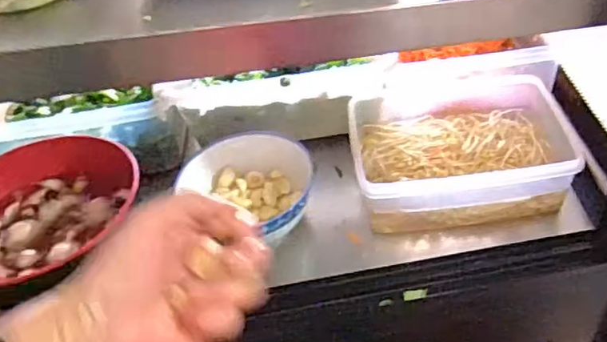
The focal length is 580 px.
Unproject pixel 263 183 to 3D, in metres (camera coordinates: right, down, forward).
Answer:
(-0.036, 0.011, 0.609)

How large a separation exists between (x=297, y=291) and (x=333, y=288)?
43mm

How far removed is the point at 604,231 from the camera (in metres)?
0.559

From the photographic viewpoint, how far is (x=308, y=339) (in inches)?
28.06

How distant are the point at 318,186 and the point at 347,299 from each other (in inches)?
5.90

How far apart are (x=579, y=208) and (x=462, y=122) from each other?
0.517 feet

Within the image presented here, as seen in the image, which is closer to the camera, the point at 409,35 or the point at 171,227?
the point at 171,227

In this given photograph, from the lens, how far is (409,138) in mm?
632

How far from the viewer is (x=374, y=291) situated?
0.711 meters

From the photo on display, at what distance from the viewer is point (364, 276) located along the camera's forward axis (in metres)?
0.706

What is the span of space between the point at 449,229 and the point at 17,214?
0.411 meters

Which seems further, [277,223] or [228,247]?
[277,223]

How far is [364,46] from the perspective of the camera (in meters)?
0.527

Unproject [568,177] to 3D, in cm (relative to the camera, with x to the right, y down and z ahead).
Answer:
(26.2, 0.8, 54.2)

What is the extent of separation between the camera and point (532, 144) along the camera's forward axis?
1.967 ft

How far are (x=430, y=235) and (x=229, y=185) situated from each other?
0.688 ft

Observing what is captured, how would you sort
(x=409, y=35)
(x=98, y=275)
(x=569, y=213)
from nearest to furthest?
(x=98, y=275), (x=409, y=35), (x=569, y=213)

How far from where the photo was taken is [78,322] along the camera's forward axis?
0.339 metres

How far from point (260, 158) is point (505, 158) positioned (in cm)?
25.7

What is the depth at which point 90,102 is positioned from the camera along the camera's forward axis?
29.33 inches

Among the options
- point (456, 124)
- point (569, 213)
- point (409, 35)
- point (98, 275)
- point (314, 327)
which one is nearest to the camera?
point (98, 275)

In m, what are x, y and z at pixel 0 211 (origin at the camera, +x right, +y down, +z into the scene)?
(-0.277, 0.033, 0.619)

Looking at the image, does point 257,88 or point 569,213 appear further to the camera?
point 257,88
